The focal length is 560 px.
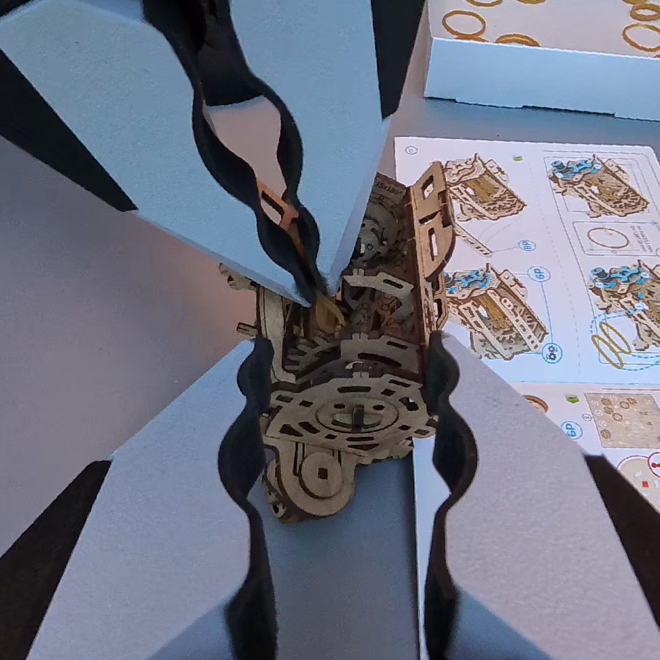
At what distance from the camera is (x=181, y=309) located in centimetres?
24.7

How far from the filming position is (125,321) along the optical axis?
244 mm

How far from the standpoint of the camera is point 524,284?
24.7cm

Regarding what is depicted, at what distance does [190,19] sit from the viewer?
0.395 feet

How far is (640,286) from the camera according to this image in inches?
9.63

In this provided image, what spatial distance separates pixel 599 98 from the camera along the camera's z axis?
320mm

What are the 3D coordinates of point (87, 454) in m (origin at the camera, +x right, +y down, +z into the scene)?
(-0.089, 0.048, 0.208)

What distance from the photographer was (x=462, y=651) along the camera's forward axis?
67 mm

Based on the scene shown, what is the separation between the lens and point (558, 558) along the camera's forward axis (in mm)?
71

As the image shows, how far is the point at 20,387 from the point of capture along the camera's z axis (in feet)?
0.739

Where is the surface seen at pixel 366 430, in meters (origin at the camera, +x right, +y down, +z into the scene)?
(0.012, 0.031, 0.166)

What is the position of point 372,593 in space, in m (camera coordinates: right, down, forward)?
(0.015, 0.089, 0.177)
